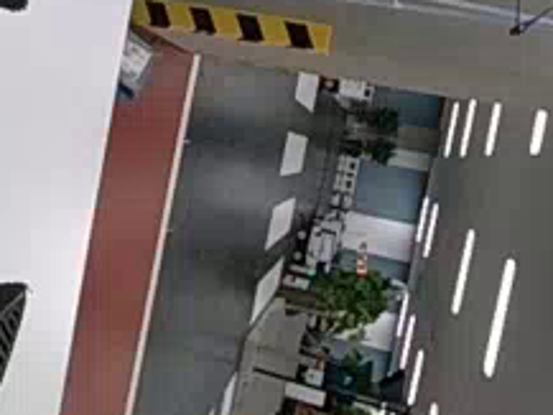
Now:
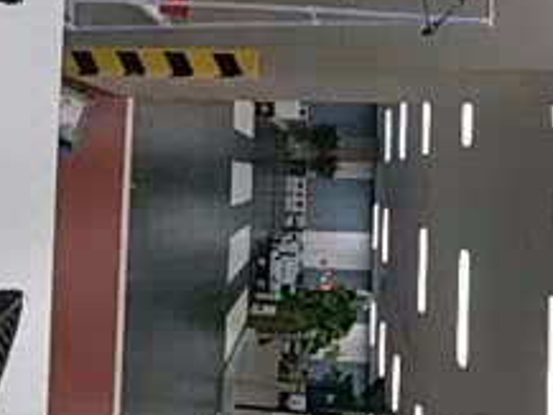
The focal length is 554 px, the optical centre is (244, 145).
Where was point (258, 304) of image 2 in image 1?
[292, 275]
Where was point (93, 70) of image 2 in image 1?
[164, 22]
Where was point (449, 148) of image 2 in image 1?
[514, 153]
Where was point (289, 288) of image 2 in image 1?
[324, 266]
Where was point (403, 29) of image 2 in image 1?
[490, 24]
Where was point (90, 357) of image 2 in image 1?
[122, 299]
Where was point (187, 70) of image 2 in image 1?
[257, 35]
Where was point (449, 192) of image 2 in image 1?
[506, 198]
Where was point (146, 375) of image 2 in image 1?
[172, 325]
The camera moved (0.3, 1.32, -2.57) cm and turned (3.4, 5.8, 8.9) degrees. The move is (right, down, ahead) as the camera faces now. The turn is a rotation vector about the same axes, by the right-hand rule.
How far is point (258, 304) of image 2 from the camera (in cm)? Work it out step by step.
In image 1: (292, 275)
Lens distortion: small
Corrected for the turn = (292, 275) rotated by (-3.4, -5.8, -8.9) degrees = (259, 305)
Shift in x = 259 - 258 = 1 px, too small to triangulate
Estimated depth ≈ 885.4 cm
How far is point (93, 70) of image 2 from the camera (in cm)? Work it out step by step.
In image 1: (164, 22)
Lens distortion: small
Corrected for the turn = (164, 22) rotated by (-3.4, -5.8, -8.9) degrees = (91, 72)
Shift in x = 91 - 93 = -2 px, too small to triangulate
Estimated depth ≈ 214.5 cm
